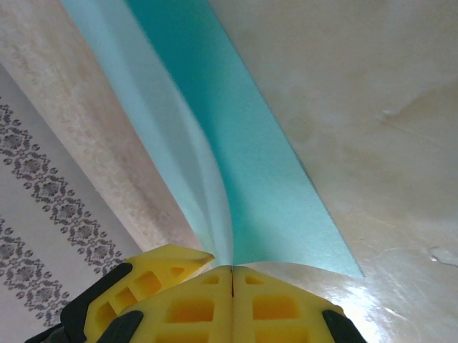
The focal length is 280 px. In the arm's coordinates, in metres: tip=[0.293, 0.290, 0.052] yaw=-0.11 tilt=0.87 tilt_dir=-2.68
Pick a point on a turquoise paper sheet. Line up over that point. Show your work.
Turquoise paper sheet: pixel (282, 223)
Spot straight below the gripper: (304, 206)
Offset right in the image ≈ -0.007 m
Offset up in the image ≈ -0.022 m
Image right, in the arm's axes = (cos(yaw), sin(yaw)) = (cos(-0.11), sin(-0.11)) = (0.994, -0.110)
Image up, in the arm's axes = (-sin(yaw), cos(yaw)) = (0.110, 0.994)
Move = offset right × image right + offset up × image up = -0.007 × (0.994, -0.110) + (-0.022) × (0.110, 0.994) = (-0.009, -0.021) m
New position = tip + move = (0.293, 0.290) + (-0.009, -0.021) = (0.284, 0.269) m
Distance to move = √((-0.009)² + (-0.021)²) = 0.023 m
Already lined up (within 0.02 m)? 0.023 ≥ 0.02, so no
